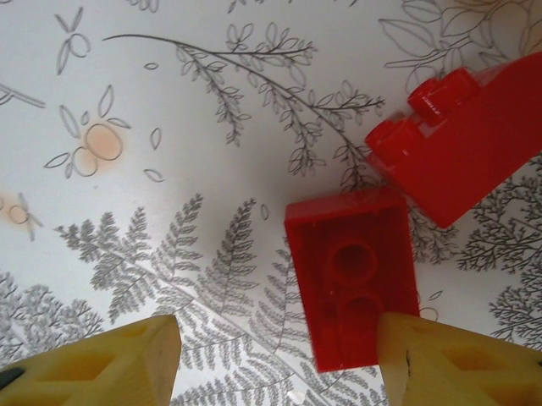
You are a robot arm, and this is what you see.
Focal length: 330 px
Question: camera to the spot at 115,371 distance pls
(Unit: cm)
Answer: 6.3 centimetres

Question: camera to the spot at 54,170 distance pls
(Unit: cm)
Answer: 11.3 centimetres

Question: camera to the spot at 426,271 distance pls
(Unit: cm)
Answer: 11.2 centimetres

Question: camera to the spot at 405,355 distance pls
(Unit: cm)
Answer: 7.5 centimetres

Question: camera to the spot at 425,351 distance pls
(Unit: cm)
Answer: 6.7 centimetres

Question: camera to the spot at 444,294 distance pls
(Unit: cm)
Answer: 11.3 centimetres

